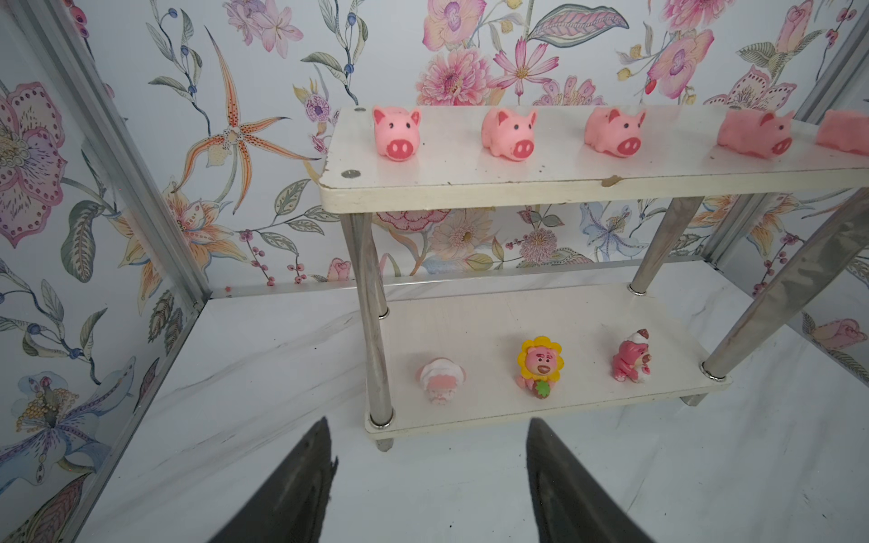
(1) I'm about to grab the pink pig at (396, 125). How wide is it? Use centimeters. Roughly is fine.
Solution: 3 centimeters
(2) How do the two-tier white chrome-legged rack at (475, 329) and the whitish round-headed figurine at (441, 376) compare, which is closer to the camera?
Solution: the whitish round-headed figurine
